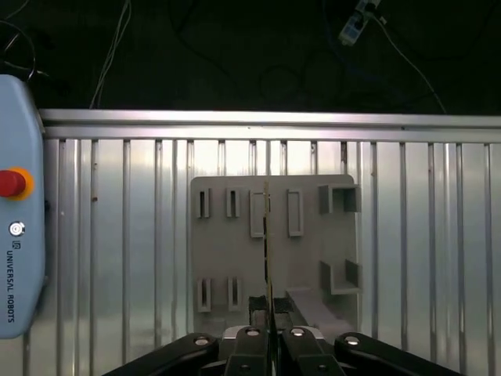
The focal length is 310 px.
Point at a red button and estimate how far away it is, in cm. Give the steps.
Location: (12, 183)
Edges: (12, 171), (12, 196)
Apparent size = 196 - 171 = 25 px
True size ≈ 2.7 cm
Depth = focal length * true size / apparent size = 310 * 2.7 / 25 = 33.5 cm
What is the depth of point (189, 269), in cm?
39.0
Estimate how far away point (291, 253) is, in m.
0.389
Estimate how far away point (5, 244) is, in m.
0.340
